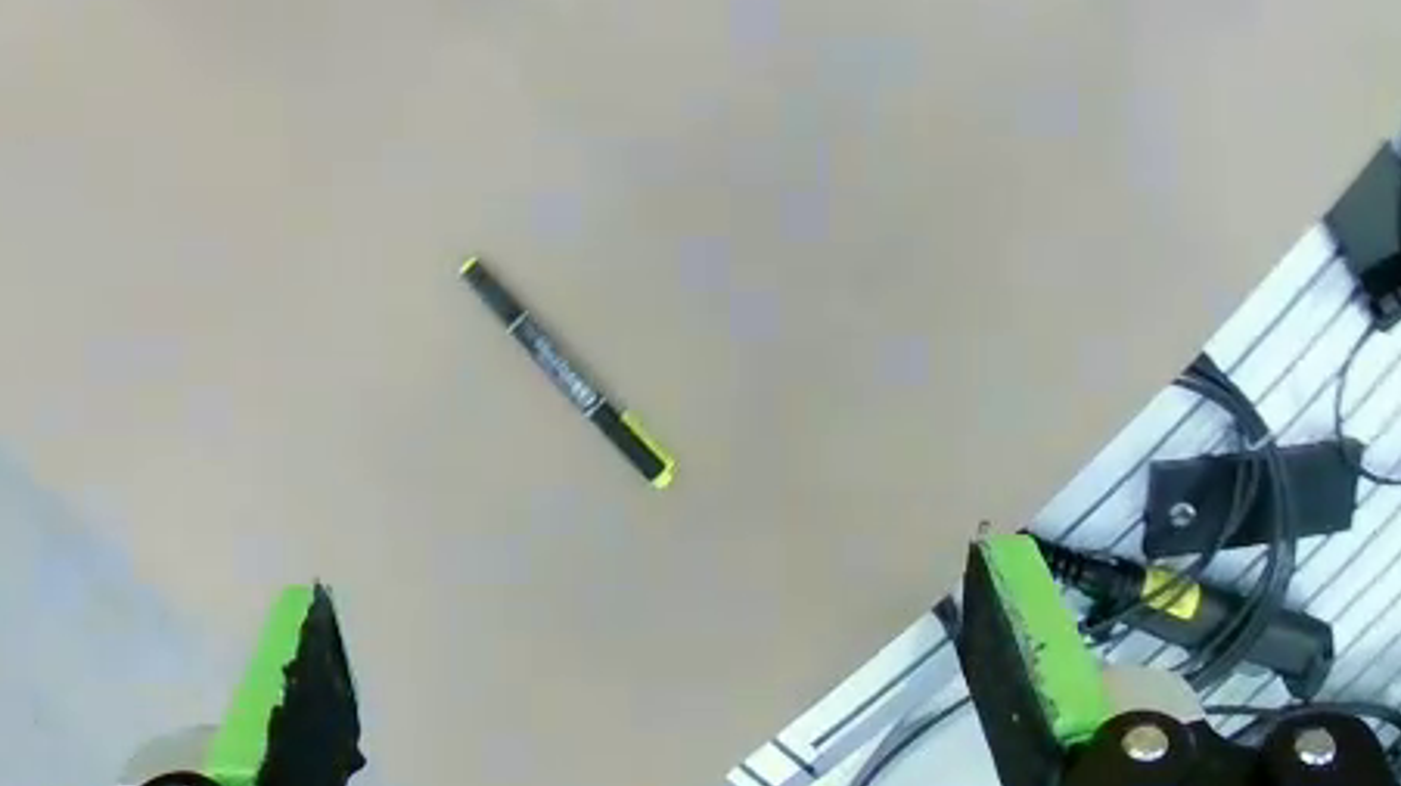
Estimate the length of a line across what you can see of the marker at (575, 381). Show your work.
True span ≈ 13.4 cm
Edges: (463, 267), (672, 480)
Apparent span = √((672 - 463)² + (480 - 267)²) = 298 px
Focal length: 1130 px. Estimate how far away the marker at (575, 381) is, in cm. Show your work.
Depth = focal length × true span / apparent span = 1130 × 13.4 / 298 = 50.8 cm
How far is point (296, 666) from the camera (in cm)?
12.2
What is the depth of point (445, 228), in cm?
49.8
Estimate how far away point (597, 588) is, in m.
0.520
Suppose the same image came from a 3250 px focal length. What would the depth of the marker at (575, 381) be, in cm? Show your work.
Depth = focal length × true span / apparent span = 3250 × 13.4 / 298 = 146.1 cm
